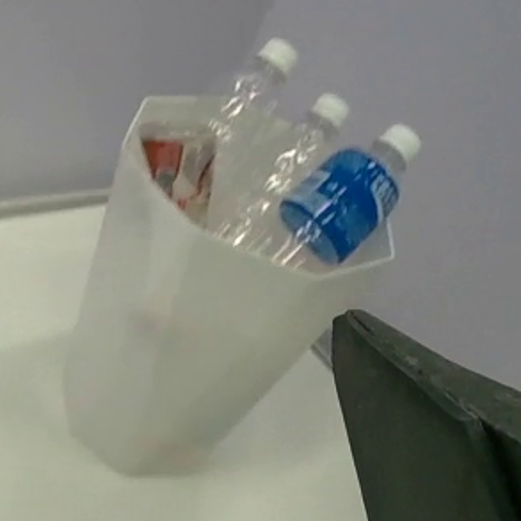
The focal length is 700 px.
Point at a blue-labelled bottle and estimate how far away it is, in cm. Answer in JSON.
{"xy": [349, 194], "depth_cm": 51.5}
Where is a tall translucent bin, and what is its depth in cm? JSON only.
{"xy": [191, 326], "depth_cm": 49.0}
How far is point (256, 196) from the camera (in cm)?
61.8
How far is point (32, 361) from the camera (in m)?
0.69
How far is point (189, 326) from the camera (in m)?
0.49
